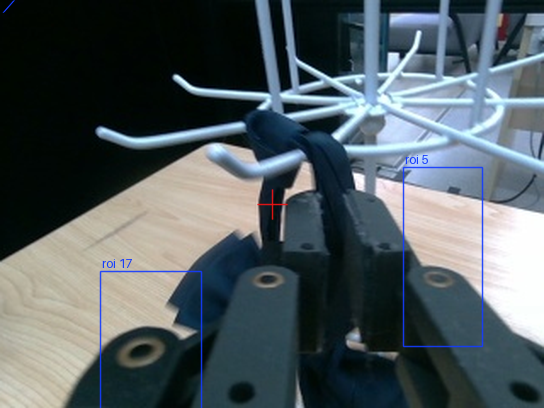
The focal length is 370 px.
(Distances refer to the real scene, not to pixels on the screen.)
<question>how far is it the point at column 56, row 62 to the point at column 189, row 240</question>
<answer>84.1 centimetres</answer>
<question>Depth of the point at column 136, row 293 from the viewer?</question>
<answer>36.6 centimetres</answer>
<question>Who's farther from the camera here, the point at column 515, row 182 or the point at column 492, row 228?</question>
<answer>the point at column 515, row 182</answer>
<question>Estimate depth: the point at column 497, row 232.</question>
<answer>37.0 centimetres</answer>
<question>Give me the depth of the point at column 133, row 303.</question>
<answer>35.5 centimetres</answer>
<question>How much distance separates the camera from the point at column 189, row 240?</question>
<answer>42.4 centimetres</answer>
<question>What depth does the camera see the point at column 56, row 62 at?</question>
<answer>99.7 centimetres</answer>
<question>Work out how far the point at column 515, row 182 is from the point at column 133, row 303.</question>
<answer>167.3 centimetres</answer>
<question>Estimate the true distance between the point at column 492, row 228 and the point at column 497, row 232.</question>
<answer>0.7 centimetres</answer>
